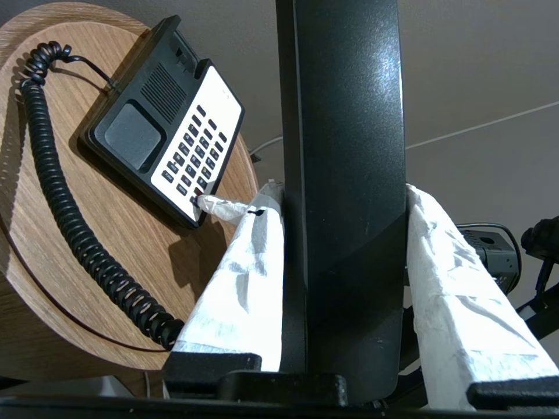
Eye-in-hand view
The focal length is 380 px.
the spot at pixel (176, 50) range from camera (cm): 46.2
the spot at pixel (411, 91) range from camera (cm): 85.6
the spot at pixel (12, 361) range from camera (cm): 36.6
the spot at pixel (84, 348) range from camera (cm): 33.3
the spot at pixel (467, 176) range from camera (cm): 101.3
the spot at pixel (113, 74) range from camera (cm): 44.1
